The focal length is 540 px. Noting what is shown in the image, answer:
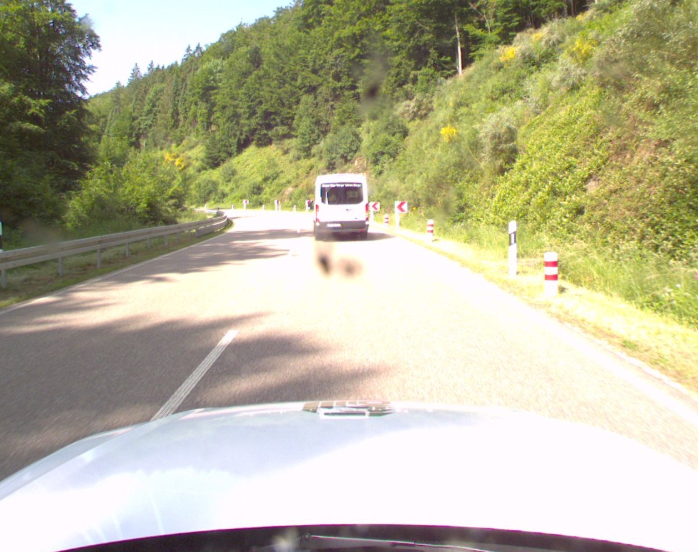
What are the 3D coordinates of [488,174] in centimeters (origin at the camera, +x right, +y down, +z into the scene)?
(672, -492, 2576)

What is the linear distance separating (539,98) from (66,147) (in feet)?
179

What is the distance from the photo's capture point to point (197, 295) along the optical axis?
8.98m

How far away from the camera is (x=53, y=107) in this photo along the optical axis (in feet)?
199

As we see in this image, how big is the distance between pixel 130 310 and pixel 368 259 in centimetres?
702

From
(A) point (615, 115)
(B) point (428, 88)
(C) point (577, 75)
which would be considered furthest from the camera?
(B) point (428, 88)

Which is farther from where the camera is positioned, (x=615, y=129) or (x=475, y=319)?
(x=615, y=129)

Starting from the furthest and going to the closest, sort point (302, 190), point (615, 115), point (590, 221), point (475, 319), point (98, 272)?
point (302, 190) → point (615, 115) → point (590, 221) → point (98, 272) → point (475, 319)

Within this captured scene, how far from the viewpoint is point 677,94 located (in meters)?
8.50

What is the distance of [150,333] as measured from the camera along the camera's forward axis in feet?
21.4

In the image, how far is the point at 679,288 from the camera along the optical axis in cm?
771

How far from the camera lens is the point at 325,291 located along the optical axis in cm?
909

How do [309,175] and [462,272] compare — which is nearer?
[462,272]

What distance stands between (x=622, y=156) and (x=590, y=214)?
1778 mm

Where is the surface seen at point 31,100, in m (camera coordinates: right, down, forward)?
(-35.71, -19.39, 57.53)

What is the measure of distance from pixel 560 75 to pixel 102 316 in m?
24.9

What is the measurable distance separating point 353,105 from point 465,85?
29.7 m

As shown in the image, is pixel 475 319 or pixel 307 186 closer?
pixel 475 319

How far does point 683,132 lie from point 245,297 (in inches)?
285

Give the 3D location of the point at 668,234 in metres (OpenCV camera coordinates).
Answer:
(5.84, -0.79, 9.99)

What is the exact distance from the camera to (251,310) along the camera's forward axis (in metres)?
7.74

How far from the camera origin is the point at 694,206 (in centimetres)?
947

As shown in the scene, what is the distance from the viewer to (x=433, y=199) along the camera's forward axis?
102 feet
